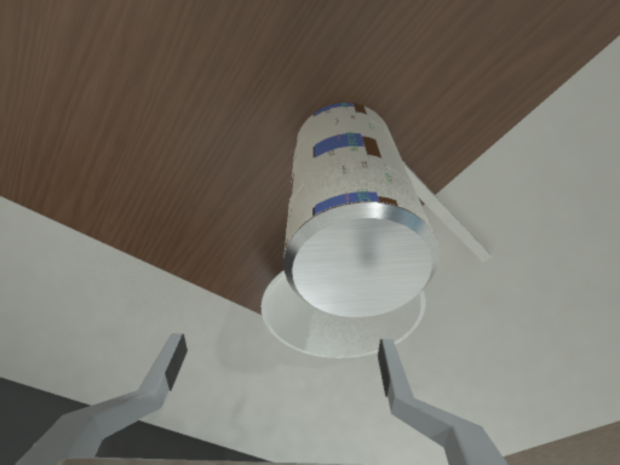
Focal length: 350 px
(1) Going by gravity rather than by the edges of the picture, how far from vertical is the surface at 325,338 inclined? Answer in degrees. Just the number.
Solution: 38
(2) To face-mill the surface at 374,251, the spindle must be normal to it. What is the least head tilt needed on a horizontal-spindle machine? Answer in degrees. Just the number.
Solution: 90
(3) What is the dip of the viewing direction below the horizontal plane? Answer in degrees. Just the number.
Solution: 52
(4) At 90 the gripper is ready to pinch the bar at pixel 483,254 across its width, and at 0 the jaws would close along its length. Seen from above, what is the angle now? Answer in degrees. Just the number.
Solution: 43
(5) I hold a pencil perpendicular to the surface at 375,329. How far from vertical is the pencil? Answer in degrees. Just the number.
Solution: 51
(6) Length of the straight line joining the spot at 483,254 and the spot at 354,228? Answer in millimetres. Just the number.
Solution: 211
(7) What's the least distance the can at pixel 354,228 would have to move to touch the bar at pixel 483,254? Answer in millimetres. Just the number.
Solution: 6
